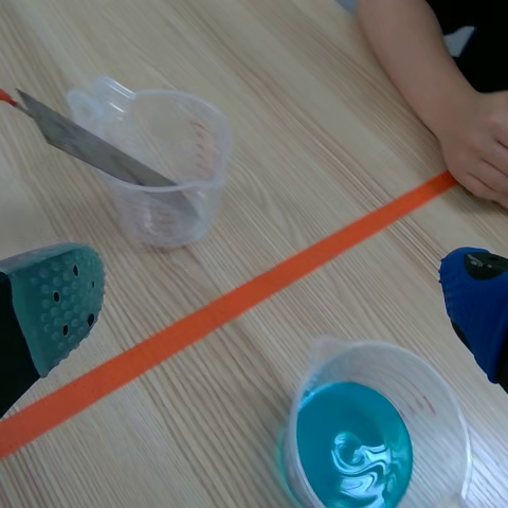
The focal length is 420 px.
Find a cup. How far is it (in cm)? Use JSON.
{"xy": [176, 132], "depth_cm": 31.5}
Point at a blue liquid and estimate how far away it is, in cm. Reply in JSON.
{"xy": [355, 450], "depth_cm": 25.7}
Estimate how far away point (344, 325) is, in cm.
32.3
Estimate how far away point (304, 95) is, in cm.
46.4
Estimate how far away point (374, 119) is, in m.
0.47
